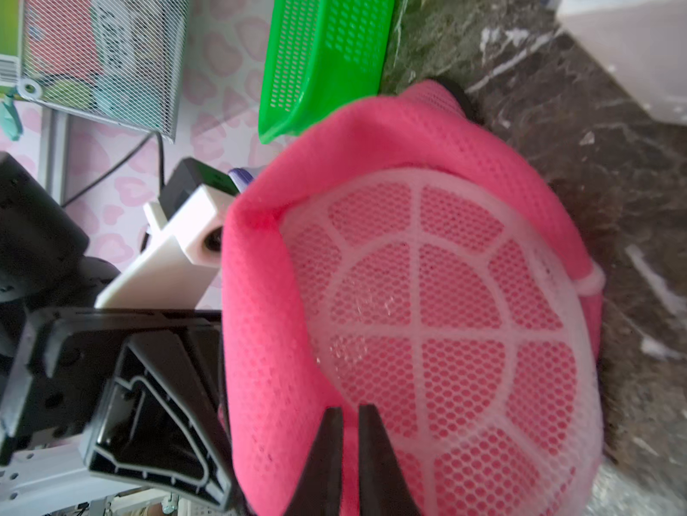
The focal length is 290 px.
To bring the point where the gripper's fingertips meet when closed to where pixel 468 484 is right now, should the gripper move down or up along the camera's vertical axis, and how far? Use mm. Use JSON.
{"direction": "down", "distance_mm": 23}

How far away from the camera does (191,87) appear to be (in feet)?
1.836

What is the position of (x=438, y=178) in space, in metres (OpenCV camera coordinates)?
(0.044, -0.034, 0.134)

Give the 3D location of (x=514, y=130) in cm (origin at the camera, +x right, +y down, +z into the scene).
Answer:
(11.3, -7.9, 19.1)

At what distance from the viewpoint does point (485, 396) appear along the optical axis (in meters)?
0.111

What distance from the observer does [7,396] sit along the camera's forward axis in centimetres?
12.0

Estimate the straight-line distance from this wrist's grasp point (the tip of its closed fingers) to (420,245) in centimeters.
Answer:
7.4

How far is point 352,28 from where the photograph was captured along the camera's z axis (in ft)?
0.982

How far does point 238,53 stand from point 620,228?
67.2 cm

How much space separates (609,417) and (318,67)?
320 millimetres

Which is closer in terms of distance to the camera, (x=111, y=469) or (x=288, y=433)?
(x=288, y=433)

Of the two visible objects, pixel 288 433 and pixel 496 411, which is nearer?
pixel 288 433

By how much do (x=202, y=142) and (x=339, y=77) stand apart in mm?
402

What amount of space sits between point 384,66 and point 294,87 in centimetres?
21.4

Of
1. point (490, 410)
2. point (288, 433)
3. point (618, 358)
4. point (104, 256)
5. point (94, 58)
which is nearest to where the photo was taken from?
point (288, 433)

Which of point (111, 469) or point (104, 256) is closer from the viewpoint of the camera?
point (111, 469)

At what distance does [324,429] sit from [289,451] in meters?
0.013

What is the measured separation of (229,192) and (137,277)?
0.059m

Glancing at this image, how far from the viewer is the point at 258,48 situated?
59.4 cm

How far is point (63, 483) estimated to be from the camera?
285 millimetres

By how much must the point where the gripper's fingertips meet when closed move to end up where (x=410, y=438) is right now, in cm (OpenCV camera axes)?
(2.3, 0.9, 0.8)

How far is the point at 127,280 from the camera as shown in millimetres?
140

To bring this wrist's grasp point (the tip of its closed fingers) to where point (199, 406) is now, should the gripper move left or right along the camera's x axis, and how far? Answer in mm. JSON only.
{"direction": "left", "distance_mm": 64}

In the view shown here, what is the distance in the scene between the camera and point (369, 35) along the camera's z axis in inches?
12.47

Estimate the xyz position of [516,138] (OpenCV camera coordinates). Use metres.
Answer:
(0.114, -0.073, 0.189)

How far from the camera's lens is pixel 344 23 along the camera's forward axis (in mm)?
290

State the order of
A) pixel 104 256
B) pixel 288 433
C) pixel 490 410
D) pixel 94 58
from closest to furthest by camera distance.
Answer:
pixel 288 433 < pixel 490 410 < pixel 94 58 < pixel 104 256
